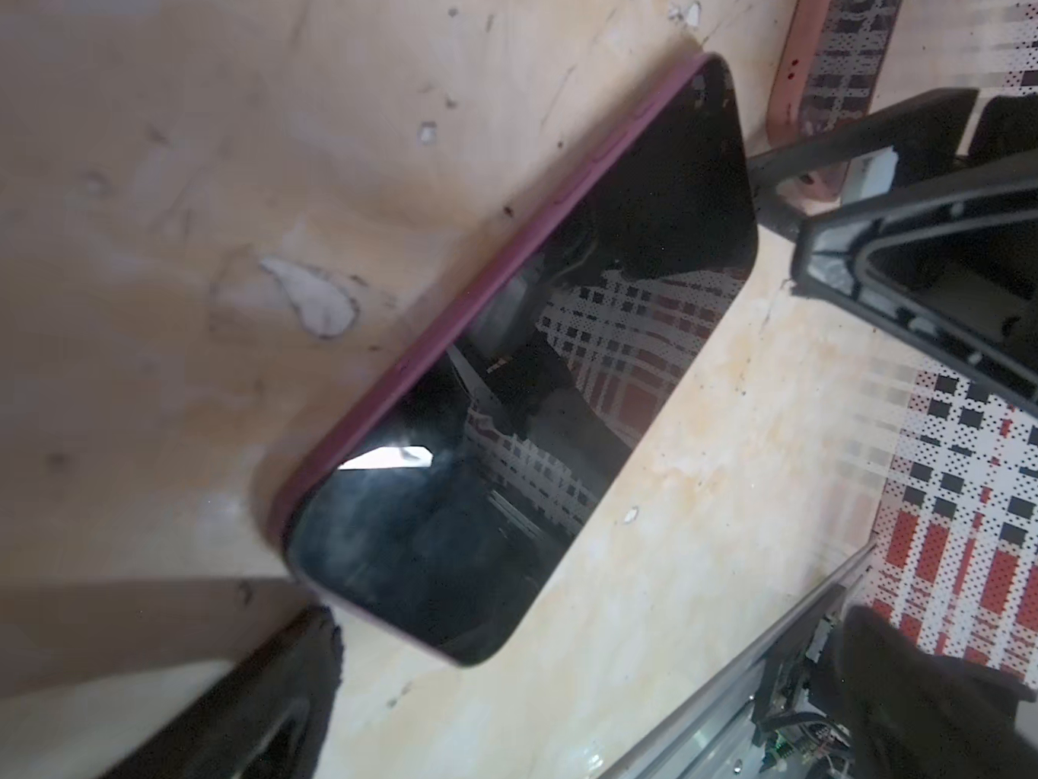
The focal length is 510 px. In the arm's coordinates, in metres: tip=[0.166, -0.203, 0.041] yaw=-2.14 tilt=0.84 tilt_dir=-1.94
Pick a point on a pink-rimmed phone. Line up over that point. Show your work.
Pink-rimmed phone: at (819, 27)
Spot straight below the gripper: (474, 558)
Gap right in the image ~ 0.143 m
Gap up in the image ~ 0.118 m
Image right, in the arm's axes = (cos(yaw), sin(yaw)) = (cos(-2.14), sin(-2.14)) = (-0.539, -0.842)
Image up, in the arm's axes = (-sin(yaw), cos(yaw)) = (0.842, -0.539)
Move = gap right * image right + gap up * image up = 0.143 * (-0.539, -0.842) + 0.118 * (0.842, -0.539) = (0.022, -0.184) m
Target = tip + move = (0.166, -0.203) + (0.022, -0.184) = (0.188, -0.387) m
Length of the move = sqrt(0.022**2 + (-0.184)**2) = 0.185 m
Lined up before the move (within 0.02 m)? 0.185 >= 0.02, so no
